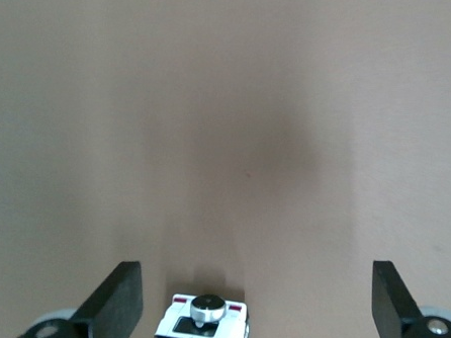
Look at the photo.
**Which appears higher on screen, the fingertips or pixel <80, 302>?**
the fingertips

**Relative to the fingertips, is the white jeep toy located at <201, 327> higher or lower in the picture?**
lower

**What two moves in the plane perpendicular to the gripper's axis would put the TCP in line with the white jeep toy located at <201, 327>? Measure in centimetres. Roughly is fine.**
left by 4cm; down by 6cm

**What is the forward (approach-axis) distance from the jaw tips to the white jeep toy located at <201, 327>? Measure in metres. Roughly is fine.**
about 0.06m

